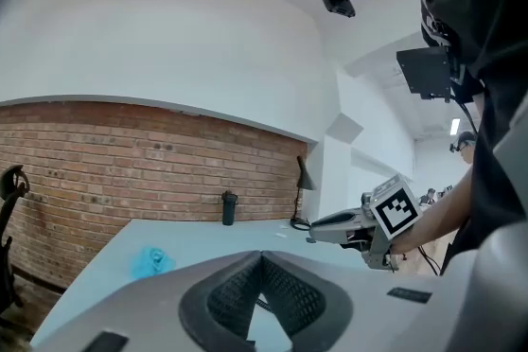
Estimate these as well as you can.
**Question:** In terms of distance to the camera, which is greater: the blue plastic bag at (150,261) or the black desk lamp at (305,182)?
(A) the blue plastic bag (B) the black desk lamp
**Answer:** (B) the black desk lamp

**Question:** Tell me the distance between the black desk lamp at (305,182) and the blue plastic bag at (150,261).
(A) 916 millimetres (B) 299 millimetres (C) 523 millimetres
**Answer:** (A) 916 millimetres

